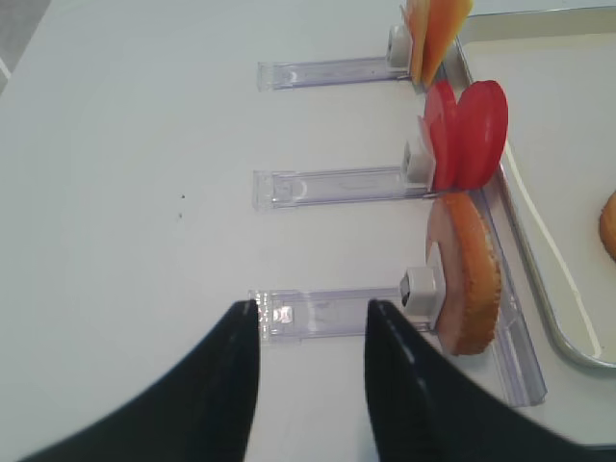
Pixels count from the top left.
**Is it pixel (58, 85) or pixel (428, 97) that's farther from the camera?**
pixel (58, 85)

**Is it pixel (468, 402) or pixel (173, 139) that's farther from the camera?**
pixel (173, 139)

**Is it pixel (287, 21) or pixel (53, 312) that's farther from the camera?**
pixel (287, 21)

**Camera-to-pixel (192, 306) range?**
14 inches

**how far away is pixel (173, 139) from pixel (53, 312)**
8 inches

